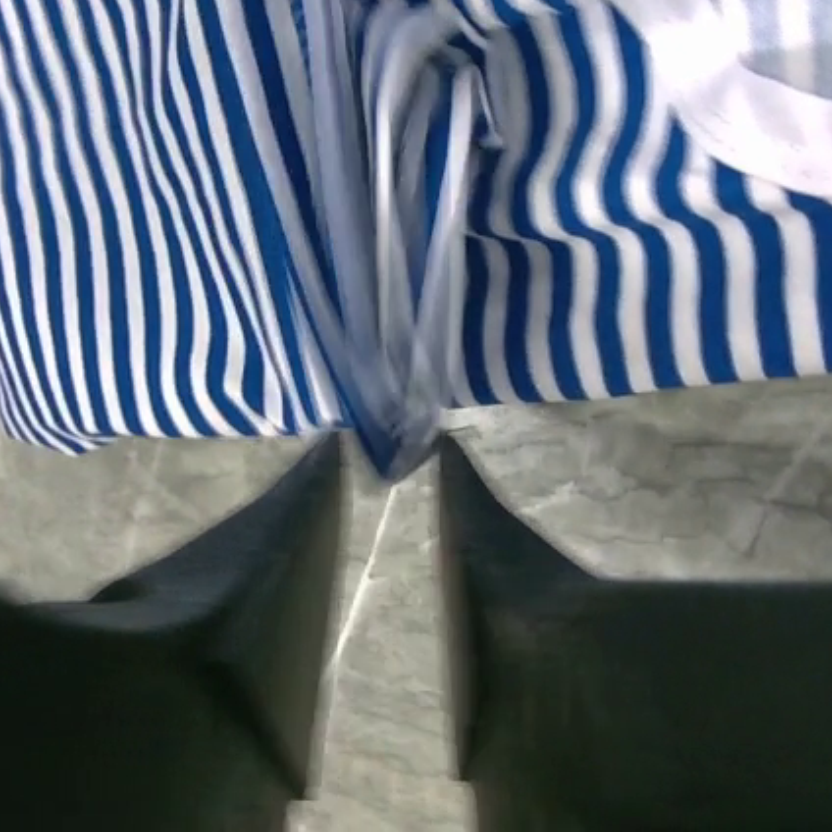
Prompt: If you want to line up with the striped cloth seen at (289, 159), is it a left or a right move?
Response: left

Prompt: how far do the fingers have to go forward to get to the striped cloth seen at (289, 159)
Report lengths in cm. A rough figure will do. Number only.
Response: 4

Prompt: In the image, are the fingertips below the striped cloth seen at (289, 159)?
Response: yes

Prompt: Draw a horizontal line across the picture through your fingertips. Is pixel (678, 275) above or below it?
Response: above

